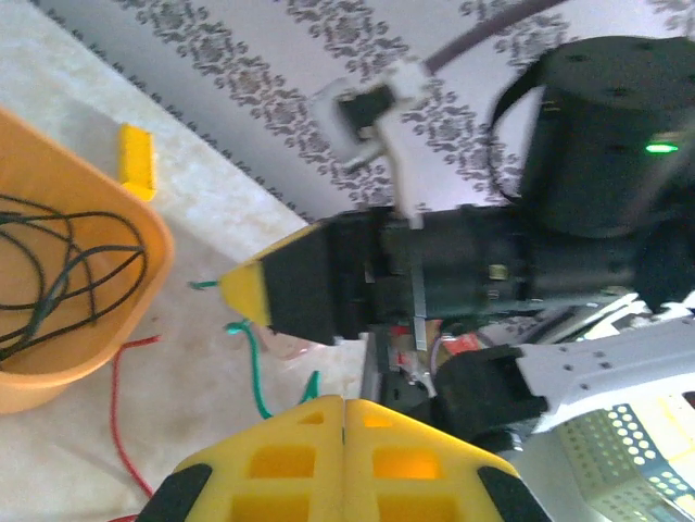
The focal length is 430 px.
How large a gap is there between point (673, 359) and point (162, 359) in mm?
402

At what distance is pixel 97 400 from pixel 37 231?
0.446 feet

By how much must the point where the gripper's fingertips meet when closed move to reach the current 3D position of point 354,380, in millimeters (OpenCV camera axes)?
(14, 88, 359)

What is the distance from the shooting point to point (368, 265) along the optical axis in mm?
201

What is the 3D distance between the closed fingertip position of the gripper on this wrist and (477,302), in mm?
132

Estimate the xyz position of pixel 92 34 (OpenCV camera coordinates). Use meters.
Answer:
(-0.324, -0.301, 0.553)

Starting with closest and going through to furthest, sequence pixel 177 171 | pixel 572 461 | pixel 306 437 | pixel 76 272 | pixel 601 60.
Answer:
pixel 306 437 → pixel 601 60 → pixel 76 272 → pixel 177 171 → pixel 572 461

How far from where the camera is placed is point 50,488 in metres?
0.232

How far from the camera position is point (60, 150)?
0.954ft

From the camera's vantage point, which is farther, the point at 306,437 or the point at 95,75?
the point at 95,75

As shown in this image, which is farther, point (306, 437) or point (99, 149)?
point (99, 149)

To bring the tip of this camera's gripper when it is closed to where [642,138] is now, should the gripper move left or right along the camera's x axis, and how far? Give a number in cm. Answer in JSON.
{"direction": "right", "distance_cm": 10.2}

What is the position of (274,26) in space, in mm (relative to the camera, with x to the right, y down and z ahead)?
(-81, -291, 519)

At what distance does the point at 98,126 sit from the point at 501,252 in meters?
0.415

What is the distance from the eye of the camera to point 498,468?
0.064 metres

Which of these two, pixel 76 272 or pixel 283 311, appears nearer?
pixel 283 311

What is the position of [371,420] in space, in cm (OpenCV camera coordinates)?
(0.6, 2.9, 8.1)

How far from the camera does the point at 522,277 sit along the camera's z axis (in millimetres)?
203

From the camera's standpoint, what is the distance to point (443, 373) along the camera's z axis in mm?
371

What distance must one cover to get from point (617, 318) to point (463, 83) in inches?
14.78

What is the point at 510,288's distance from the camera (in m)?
0.204

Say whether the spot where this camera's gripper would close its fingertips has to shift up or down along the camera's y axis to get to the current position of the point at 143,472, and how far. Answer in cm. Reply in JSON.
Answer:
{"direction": "down", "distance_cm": 9.7}

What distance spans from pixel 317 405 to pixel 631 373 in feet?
1.146

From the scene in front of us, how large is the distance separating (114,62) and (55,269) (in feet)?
1.293

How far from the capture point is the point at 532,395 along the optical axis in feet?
1.096

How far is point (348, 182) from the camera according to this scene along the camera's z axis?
24.36 inches

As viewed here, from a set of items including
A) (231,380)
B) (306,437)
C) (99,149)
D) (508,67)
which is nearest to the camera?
(306,437)
